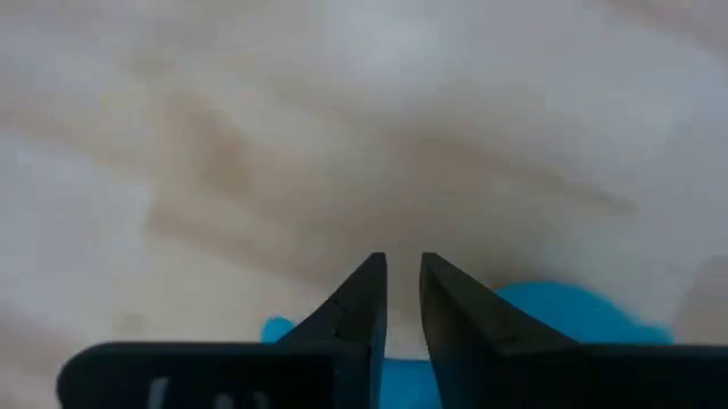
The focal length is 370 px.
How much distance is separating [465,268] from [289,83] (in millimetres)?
100

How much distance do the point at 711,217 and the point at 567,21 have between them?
0.284 ft

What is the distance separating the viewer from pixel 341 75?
13.7cm

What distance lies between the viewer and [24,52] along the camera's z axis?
0.15 metres

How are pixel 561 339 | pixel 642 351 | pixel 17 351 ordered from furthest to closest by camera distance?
pixel 17 351 → pixel 561 339 → pixel 642 351

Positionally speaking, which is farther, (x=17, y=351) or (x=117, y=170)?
(x=17, y=351)

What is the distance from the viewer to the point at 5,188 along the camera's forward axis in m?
0.17

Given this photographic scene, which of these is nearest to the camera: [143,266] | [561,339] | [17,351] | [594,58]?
[561,339]

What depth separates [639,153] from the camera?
0.13 metres

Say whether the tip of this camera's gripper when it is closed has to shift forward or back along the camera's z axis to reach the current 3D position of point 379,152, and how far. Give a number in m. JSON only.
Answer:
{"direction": "forward", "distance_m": 0.033}

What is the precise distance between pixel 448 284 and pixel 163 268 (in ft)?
0.46

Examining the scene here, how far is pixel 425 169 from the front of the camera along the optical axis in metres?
0.14

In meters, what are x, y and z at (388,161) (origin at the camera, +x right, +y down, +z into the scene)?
(0.007, -0.018, 0.142)

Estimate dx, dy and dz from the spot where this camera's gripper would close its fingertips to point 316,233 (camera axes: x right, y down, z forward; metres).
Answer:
(-0.032, -0.008, 0.043)

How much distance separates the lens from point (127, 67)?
0.488 feet

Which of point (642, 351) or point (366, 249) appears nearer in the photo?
point (642, 351)

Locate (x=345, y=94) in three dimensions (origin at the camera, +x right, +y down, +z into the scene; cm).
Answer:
(-0.9, -4.2, 13.9)

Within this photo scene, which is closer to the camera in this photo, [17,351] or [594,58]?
[594,58]

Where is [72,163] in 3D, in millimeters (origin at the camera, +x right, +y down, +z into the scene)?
(-132, -20, 163)

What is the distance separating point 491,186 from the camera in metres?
0.14

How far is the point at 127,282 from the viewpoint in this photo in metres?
0.17

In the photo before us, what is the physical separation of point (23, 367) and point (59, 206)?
9.8 cm

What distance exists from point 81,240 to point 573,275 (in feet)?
0.71

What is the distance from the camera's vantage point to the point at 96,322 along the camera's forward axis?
7.11 inches

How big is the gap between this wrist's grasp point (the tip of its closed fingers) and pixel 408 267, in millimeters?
42

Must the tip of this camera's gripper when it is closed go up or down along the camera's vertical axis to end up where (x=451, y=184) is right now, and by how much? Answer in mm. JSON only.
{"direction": "up", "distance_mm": 27}

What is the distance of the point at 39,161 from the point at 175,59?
8.4 centimetres
